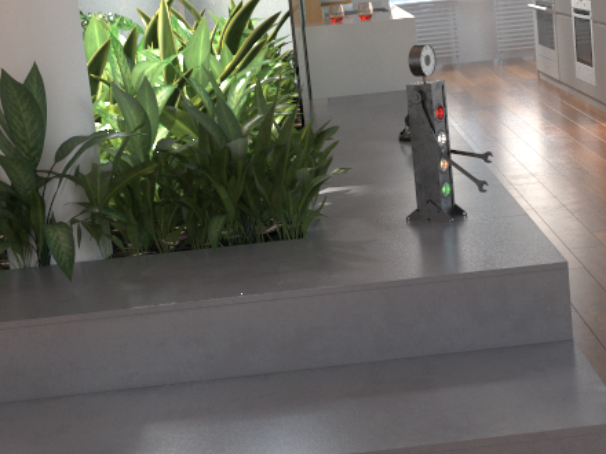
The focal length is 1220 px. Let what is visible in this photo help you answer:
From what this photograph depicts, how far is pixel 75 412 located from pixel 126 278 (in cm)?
52

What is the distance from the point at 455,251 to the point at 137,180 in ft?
3.53

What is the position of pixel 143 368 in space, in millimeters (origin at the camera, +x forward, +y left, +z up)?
(3307, 419, -373)

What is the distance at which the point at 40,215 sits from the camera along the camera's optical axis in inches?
147

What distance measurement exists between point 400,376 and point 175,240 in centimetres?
104

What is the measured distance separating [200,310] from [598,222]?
2459 mm

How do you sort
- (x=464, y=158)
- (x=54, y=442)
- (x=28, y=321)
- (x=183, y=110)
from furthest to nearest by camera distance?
(x=464, y=158)
(x=183, y=110)
(x=28, y=321)
(x=54, y=442)

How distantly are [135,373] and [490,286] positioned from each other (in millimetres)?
974

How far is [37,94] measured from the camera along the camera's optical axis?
372cm

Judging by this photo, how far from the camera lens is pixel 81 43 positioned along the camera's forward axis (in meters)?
3.89

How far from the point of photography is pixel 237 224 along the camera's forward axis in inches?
153

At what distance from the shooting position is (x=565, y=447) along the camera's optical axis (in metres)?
2.72

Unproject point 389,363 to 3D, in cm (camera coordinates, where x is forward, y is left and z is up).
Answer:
(327, -23, -36)

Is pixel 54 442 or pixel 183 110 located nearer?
pixel 54 442

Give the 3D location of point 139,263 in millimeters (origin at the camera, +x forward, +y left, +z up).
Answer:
(3759, 491, -109)

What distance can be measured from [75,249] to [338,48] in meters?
4.08

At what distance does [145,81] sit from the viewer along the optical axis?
156 inches

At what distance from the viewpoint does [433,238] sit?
365 centimetres

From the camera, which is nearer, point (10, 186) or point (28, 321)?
point (28, 321)

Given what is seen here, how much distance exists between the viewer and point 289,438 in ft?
9.36

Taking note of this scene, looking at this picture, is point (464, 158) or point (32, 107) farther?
point (464, 158)

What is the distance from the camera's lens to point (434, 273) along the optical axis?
3.28m

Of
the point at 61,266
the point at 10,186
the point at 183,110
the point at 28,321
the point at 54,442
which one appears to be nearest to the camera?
the point at 54,442
